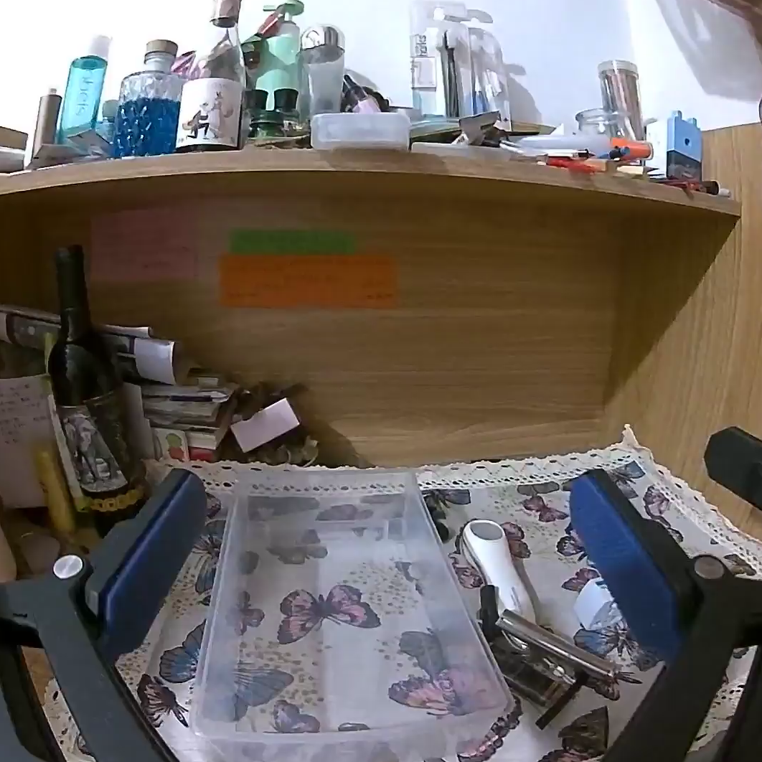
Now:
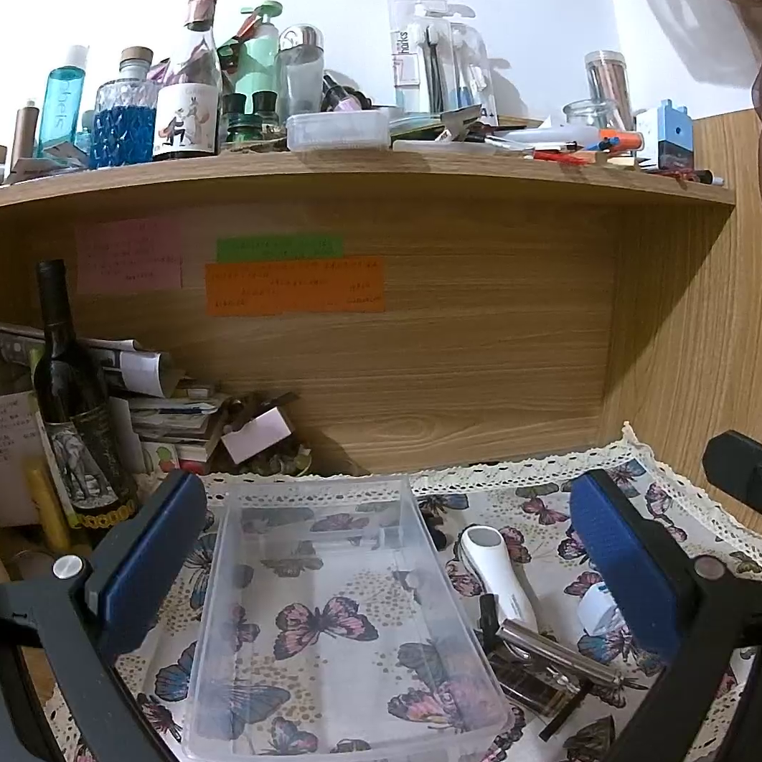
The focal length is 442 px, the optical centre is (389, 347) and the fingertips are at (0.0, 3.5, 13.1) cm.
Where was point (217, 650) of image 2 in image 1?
[222, 635]
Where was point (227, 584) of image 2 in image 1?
[233, 570]
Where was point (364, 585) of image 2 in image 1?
[367, 574]
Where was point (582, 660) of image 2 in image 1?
[579, 652]
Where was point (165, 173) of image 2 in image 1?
[186, 165]
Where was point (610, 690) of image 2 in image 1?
[605, 683]
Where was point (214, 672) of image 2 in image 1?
[219, 656]
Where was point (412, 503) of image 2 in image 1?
[417, 496]
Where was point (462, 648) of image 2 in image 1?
[462, 638]
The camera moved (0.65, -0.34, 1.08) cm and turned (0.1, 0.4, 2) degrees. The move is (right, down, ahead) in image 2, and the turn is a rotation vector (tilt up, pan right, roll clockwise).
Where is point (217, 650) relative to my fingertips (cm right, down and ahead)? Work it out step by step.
Match in image 1: (222, 635)
Lens distortion: too large to triangulate
Depth ≈ 22.4 cm
Right of the camera ≈ -11.4 cm
Down from the camera ≈ 20.0 cm
Offset = (right, down, depth) − fingertips = (-11.4, 20.0, 22.4) − (0.0, 3.5, 13.1) = (-11.4, 16.5, 9.3) cm
Is that point where the fingertips would close? no
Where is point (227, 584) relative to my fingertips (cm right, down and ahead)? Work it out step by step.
Match in image 1: (233, 570)
Lens distortion: too large to triangulate
Depth ≈ 27.6 cm
Right of the camera ≈ -11.9 cm
Down from the camera ≈ 17.5 cm
Offset = (right, down, depth) − fingertips = (-11.9, 17.5, 27.6) − (0.0, 3.5, 13.1) = (-11.9, 14.0, 14.5) cm
Is that point where the fingertips would close? no
